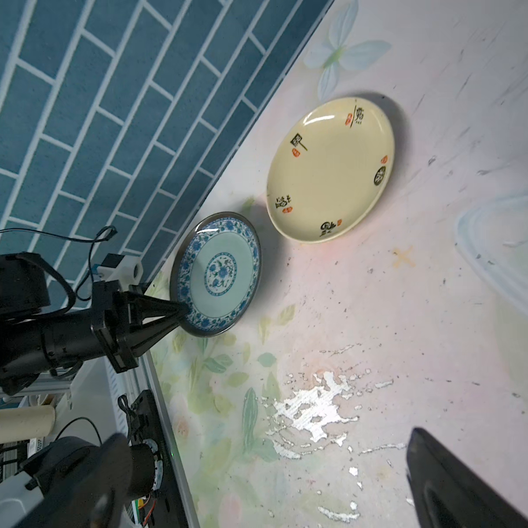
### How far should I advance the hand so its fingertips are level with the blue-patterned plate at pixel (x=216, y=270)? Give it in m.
0.276m

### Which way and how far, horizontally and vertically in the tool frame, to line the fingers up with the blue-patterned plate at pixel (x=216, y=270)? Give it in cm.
left 5.5cm and down 8.0cm

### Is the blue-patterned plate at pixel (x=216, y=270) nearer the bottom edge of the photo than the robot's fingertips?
no

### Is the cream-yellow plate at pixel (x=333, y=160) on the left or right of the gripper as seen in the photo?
right

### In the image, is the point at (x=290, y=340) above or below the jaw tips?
above

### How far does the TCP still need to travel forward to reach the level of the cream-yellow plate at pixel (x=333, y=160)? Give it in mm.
285mm

